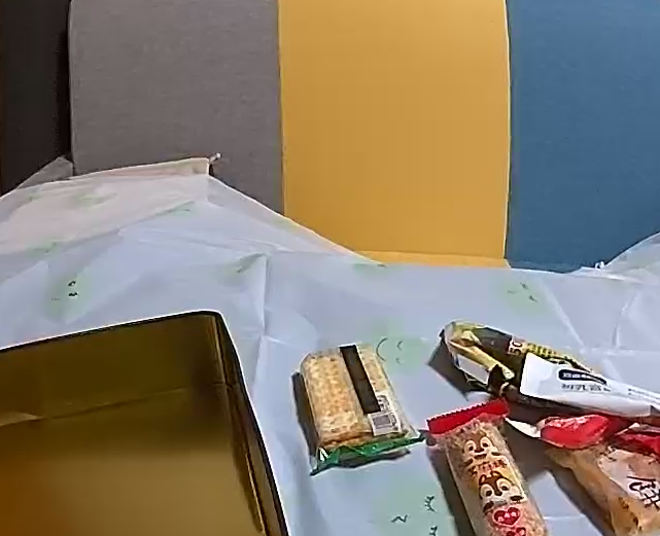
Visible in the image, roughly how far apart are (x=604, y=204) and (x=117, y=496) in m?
0.993

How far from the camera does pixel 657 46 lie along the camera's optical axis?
40.17 inches

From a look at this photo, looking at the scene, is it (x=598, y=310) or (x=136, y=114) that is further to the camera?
(x=136, y=114)

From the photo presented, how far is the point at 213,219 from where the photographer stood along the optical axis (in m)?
0.670

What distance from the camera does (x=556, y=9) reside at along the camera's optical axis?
1013 mm

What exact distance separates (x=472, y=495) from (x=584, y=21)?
39.29 inches

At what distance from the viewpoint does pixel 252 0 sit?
3.370 ft

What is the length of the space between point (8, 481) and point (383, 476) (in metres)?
0.213

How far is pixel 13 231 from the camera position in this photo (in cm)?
73.4

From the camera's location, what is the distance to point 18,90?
3.694 ft

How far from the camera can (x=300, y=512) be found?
0.970 ft

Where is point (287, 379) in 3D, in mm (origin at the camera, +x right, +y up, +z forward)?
(-27, -71, 401)

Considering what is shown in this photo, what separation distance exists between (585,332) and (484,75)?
0.673m

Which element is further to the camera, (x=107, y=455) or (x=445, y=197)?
(x=445, y=197)

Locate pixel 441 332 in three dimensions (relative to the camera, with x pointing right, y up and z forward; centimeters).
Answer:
(8.1, -4.5, 46.0)

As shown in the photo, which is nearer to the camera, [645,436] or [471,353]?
[645,436]

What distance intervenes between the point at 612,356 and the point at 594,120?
28.39 inches

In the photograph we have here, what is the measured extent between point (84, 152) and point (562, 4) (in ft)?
2.867

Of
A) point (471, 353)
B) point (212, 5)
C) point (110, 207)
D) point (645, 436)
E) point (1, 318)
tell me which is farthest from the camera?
point (212, 5)

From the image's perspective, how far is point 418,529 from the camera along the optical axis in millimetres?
286

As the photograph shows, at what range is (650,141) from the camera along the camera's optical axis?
3.407 ft

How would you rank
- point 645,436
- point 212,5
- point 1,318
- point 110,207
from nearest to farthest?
point 645,436, point 1,318, point 110,207, point 212,5

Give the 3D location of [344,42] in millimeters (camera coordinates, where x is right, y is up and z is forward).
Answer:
(30, 384, 1027)
